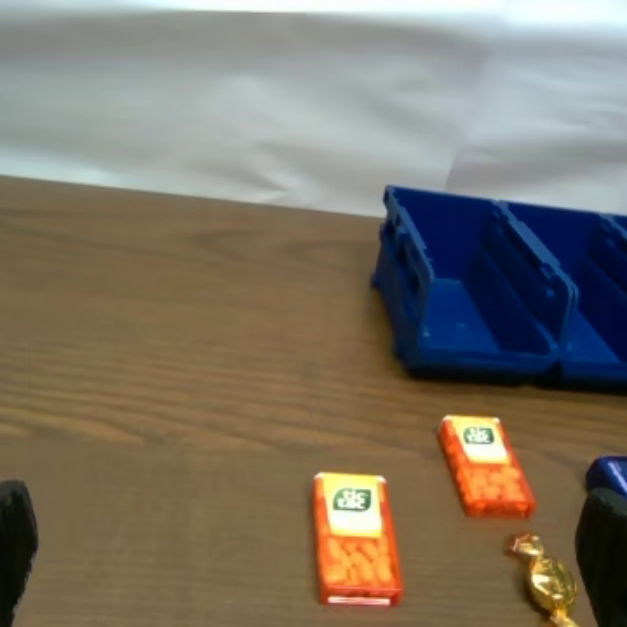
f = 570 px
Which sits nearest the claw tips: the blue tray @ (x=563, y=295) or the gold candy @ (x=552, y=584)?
Looks like the gold candy.

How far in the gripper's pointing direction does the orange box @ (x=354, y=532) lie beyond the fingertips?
I'd say 4.9in.

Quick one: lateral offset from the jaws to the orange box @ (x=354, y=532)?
Roughly 0.8in right for the orange box @ (x=354, y=532).

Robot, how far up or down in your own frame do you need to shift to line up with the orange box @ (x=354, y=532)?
The orange box @ (x=354, y=532) is 5.4in down.

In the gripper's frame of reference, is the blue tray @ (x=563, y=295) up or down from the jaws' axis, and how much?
The gripper should go 3.1in down.

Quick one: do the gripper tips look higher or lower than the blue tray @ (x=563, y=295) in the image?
The gripper tips are lower in the image.

